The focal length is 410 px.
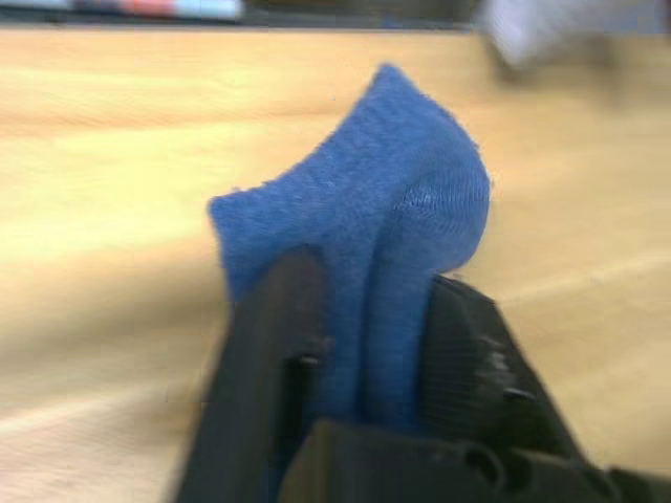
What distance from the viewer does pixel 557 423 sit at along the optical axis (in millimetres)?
62

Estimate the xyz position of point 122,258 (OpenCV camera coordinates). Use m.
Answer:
(-0.059, 0.002, 0.113)

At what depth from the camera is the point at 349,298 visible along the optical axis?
3.75 inches

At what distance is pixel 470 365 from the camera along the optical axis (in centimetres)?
7.1

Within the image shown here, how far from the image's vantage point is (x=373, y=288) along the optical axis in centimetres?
9.5

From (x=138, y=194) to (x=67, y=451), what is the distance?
0.069 meters

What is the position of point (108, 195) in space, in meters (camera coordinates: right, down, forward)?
(-0.066, -0.016, 0.120)

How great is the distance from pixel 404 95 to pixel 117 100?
91 millimetres

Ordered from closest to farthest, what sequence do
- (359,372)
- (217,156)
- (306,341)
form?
1. (306,341)
2. (359,372)
3. (217,156)

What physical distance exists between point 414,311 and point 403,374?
1.4 cm

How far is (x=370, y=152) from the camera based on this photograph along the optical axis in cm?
10.4

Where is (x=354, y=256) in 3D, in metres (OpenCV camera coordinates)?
(0.004, 0.001, 0.096)

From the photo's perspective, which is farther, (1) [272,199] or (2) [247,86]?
(2) [247,86]

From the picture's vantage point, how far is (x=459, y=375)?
0.073m

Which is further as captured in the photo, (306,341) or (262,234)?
(262,234)

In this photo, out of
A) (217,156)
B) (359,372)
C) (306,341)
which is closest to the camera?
(306,341)

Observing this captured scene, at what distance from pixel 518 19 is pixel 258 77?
105mm

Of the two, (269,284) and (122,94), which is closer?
(269,284)

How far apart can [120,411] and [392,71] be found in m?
0.115

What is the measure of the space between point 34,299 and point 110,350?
24 mm

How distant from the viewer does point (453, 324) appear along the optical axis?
3.14 inches

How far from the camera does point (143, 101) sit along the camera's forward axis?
0.437ft

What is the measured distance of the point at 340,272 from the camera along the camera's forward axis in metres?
0.096
